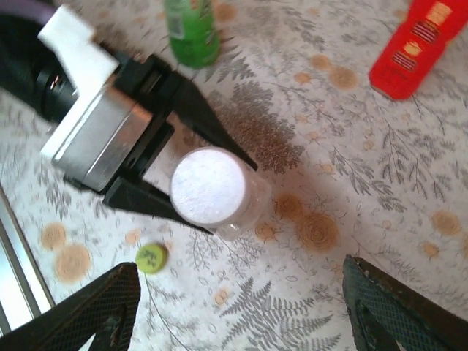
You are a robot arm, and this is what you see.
Question: Is the white cap at 210,191 positioned within 30 mm of the gripper's forward line of sight? Yes or no?
Answer: Yes

Question: With the red bottle at 433,23 as the goal, is the required motion of the green bottle at 194,36 to the left or to the right in the image?
Answer: Right

Question: To line up with the yellow-green cap at 151,256, should the gripper head left or head right?
Answer: Left

Question: Quick one: is the green bottle at 194,36 closer to the lens than the white cap at 210,191, or farther?
Answer: Farther

